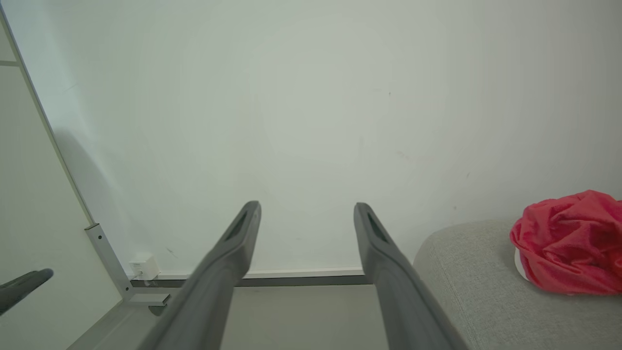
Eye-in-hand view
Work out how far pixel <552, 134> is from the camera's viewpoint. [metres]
0.546
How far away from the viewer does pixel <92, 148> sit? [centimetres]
84.8
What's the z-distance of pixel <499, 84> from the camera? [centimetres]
53.4
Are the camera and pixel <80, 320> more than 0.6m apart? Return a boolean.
True
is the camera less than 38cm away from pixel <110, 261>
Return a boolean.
False
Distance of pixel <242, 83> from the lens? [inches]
25.8
